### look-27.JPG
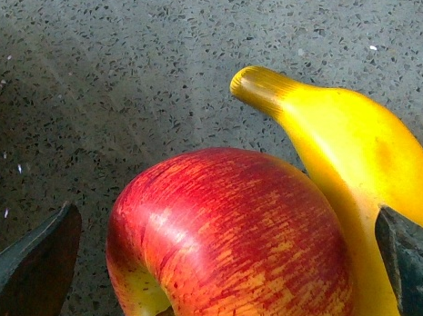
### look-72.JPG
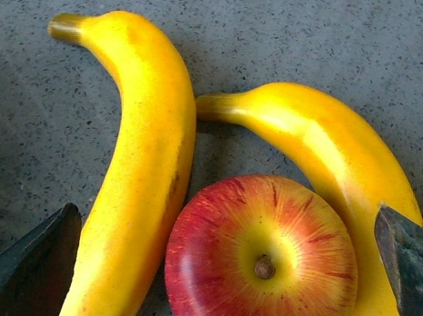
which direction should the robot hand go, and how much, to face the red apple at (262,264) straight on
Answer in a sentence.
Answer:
The gripper is lined up with the red apple at (262,264) once it moves 0.6 in to the right and 1.1 in down.
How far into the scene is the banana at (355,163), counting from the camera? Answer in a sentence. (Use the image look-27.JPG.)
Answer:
Looking through the camera, the banana at (355,163) is about 5.0 in away.
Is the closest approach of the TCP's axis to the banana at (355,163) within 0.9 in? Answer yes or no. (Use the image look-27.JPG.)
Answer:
No
